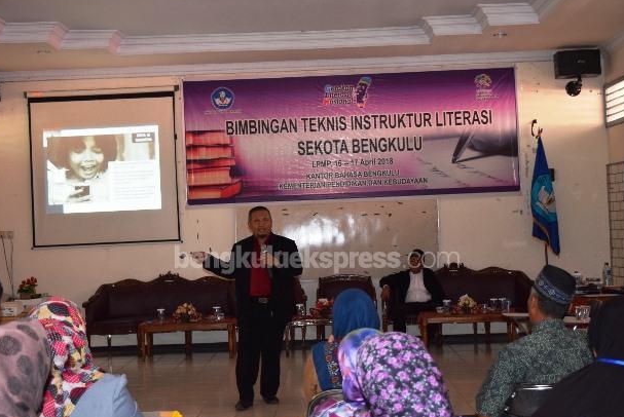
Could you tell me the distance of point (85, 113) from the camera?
33.5 feet

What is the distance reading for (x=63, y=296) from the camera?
10.1m

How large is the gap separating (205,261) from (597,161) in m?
5.91

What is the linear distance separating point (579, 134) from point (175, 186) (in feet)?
17.1

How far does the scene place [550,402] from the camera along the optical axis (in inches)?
112

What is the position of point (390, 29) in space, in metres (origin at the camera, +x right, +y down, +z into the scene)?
(0.93, -2.13, 9.45)

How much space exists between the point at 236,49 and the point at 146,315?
340cm

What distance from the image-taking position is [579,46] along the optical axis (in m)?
9.92

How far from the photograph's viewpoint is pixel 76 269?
402 inches

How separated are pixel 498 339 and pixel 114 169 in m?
5.26

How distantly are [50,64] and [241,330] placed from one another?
195 inches

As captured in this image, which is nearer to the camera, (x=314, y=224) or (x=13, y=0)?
(x=13, y=0)

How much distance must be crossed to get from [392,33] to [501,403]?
6894mm

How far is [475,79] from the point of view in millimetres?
10228

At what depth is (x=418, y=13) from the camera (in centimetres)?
884

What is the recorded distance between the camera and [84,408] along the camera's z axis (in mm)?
2487

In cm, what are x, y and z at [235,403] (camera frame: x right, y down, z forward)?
(-65, 166, 681)

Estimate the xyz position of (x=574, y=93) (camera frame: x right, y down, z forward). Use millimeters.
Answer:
(3316, -1450, 10078)

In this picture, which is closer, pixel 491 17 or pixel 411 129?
pixel 491 17

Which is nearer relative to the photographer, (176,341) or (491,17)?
(491,17)

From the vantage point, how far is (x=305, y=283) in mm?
10235
